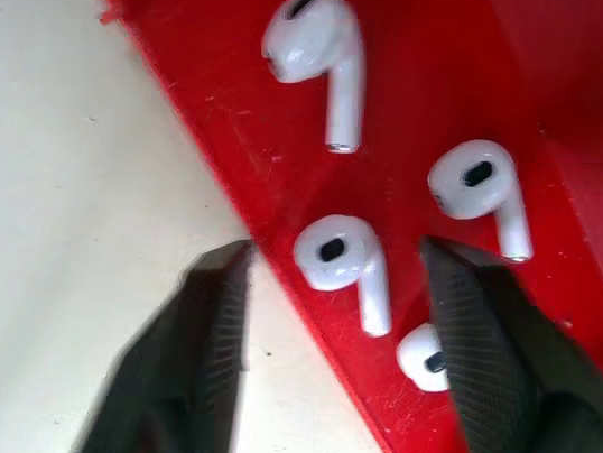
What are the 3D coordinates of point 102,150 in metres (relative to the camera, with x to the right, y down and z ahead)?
(-0.049, -0.019, 0.110)

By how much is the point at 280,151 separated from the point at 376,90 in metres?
0.03

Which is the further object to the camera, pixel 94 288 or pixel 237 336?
pixel 94 288

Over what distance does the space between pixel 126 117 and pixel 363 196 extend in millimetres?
61

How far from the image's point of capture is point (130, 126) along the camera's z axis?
0.355 ft

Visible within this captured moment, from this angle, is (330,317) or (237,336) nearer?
(237,336)

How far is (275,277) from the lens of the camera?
11.4cm

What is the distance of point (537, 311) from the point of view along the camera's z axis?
67 mm

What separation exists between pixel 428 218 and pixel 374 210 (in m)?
0.01

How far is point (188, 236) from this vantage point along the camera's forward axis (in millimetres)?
114

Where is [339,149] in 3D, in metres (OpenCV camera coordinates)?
(0.009, -0.018, 0.104)

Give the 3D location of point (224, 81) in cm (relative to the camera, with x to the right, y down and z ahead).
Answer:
(-1.7, -3.3, 10.0)

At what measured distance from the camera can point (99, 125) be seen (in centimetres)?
10.8

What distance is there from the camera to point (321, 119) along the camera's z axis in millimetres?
104

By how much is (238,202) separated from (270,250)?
0.047 ft

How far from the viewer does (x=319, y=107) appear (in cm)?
10.3

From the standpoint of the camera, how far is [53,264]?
0.386 ft

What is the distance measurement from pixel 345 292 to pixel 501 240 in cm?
4.1

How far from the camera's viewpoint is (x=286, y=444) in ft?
0.42

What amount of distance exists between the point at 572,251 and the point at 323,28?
0.292 feet
